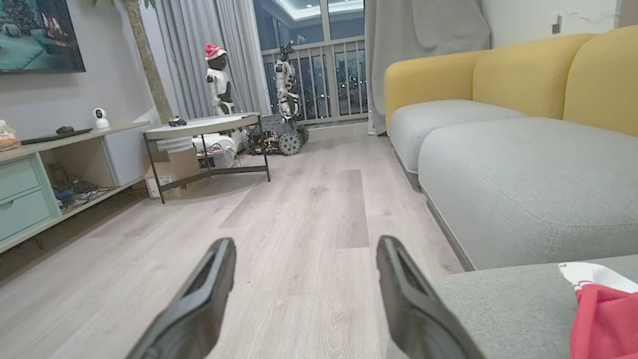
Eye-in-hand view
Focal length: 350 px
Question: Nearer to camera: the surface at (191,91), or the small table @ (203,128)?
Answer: the small table @ (203,128)

